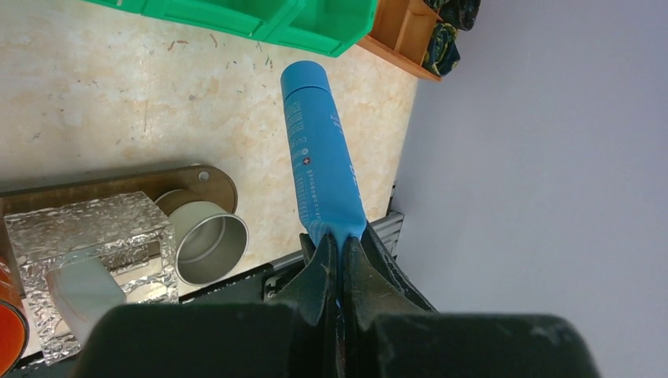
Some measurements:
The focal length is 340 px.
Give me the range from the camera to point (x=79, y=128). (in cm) 30.5 centimetres
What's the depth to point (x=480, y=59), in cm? 63.6 centimetres
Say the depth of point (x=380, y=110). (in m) 0.623 metres
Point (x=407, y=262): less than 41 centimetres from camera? no
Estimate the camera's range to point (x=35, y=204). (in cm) 28.1 centimetres
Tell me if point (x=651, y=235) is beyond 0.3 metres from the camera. yes
